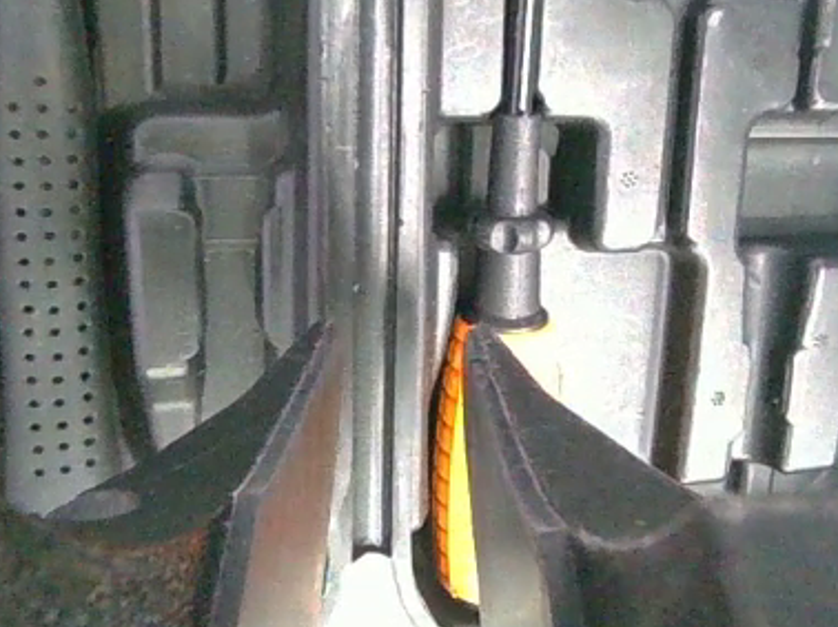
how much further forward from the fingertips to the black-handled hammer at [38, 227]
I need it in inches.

0.6 inches.

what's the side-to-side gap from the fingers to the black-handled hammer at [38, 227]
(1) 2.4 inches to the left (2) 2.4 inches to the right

1

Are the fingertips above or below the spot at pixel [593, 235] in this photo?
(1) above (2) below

2

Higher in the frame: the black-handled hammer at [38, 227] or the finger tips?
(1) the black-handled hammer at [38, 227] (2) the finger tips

1

